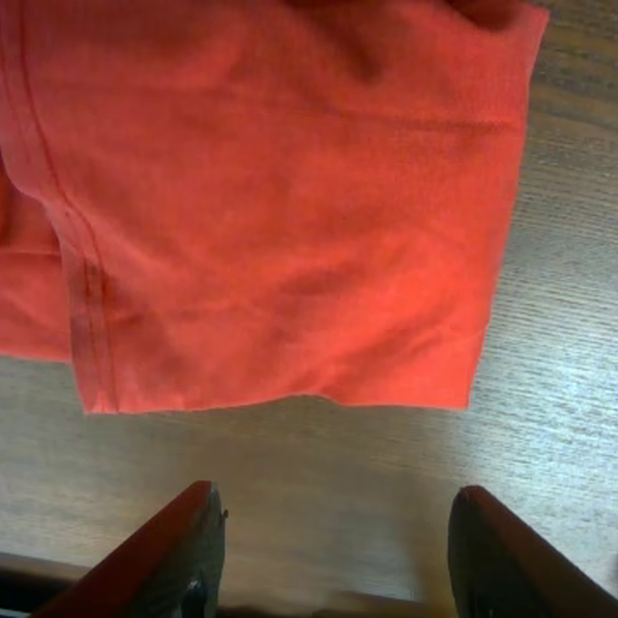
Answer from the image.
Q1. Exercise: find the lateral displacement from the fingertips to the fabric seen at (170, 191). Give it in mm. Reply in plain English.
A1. Should be 61 mm to the left.

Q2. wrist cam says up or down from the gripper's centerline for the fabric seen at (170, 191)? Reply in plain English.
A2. Should be up.

